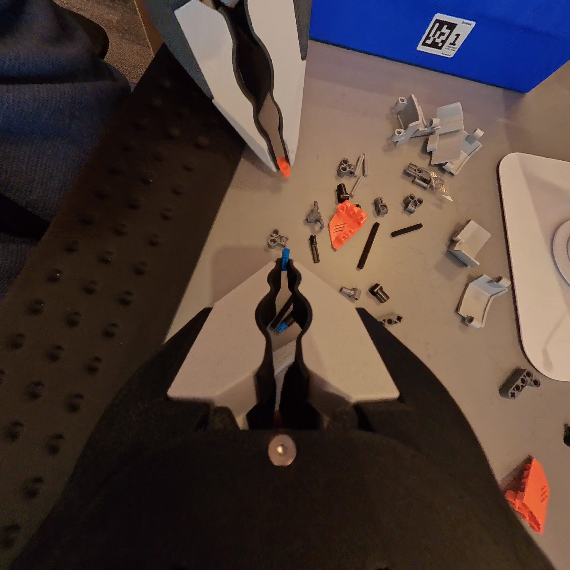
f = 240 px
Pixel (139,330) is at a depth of 154 millimetres.
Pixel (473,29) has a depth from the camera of 229 millimetres.
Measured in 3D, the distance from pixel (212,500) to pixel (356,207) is 205 millimetres.
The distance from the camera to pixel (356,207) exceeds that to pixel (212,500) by 160 millimetres.
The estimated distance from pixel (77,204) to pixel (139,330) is 100 millimetres.
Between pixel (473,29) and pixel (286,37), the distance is 225 millimetres.
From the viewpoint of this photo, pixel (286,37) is 139 millimetres away.
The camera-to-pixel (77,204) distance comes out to 166 millimetres.
